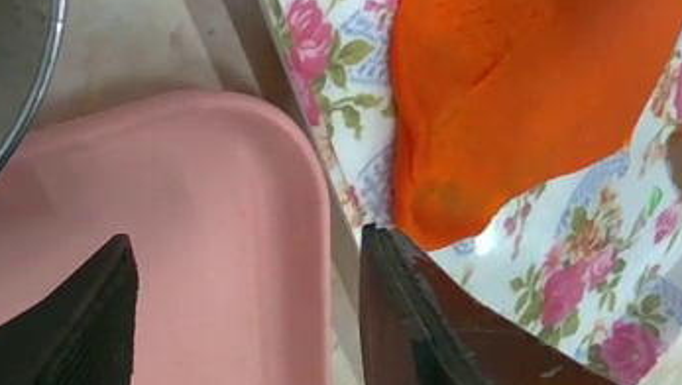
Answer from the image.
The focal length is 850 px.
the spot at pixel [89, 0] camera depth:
5.7 inches
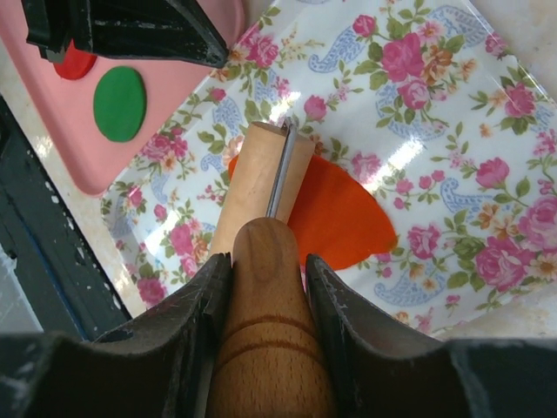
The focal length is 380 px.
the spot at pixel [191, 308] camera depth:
3.6 inches
